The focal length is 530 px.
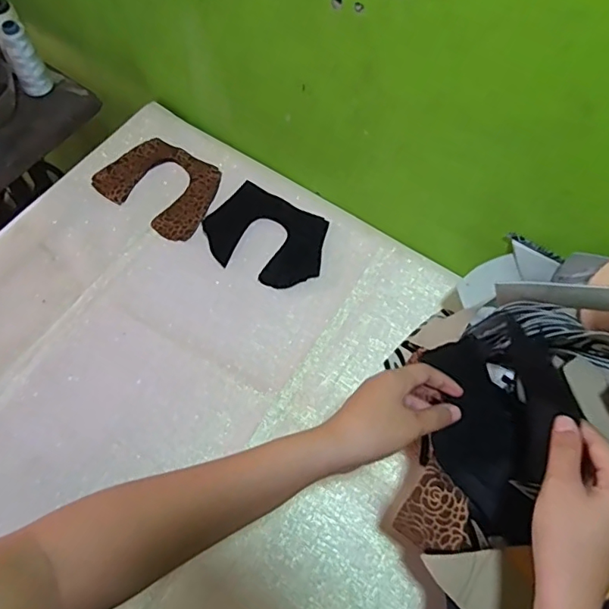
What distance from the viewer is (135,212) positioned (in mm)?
700

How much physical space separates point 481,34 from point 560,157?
0.131m

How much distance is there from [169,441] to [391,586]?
266 mm

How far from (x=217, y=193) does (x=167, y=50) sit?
0.680 ft

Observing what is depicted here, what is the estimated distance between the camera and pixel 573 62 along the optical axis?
0.397m

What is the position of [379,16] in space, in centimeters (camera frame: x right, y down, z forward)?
(6.9, -26.5, 46.4)

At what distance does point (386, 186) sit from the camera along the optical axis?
2.125 ft

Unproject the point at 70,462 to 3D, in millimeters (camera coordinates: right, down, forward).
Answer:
(-250, 166, 568)

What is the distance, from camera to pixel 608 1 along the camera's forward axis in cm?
35.6

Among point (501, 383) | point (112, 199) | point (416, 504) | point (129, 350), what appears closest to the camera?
point (416, 504)

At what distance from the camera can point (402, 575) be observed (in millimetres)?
544

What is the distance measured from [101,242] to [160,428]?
26.0 centimetres

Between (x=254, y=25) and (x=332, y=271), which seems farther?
(x=332, y=271)

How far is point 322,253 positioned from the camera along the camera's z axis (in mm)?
686

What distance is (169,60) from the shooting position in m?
0.705

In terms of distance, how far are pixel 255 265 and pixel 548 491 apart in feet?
1.390

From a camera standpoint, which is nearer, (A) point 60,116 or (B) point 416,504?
(B) point 416,504

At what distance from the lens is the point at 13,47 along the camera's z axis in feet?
2.314

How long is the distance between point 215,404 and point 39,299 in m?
0.260

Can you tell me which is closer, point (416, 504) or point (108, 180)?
point (416, 504)

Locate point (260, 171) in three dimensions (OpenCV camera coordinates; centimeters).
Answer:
(-6.3, -19.2, 73.5)

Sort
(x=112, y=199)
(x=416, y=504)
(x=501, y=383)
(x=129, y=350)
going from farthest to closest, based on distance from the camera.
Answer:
(x=112, y=199) → (x=129, y=350) → (x=501, y=383) → (x=416, y=504)

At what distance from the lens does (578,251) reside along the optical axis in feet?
1.767
